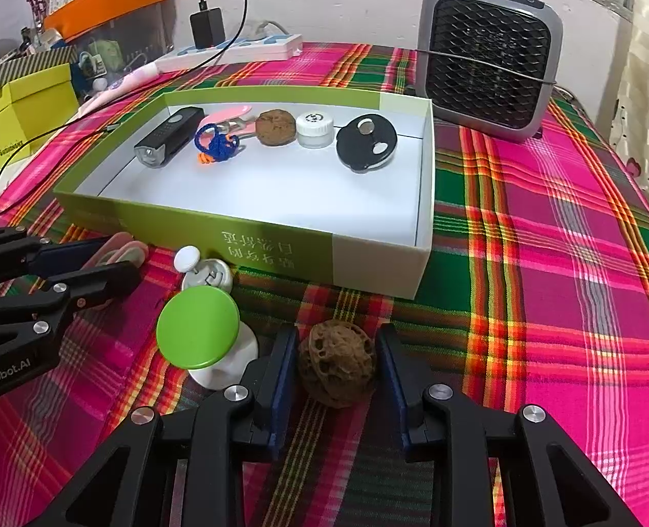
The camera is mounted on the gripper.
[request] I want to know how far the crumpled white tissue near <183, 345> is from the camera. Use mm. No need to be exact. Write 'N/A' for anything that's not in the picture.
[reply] N/A
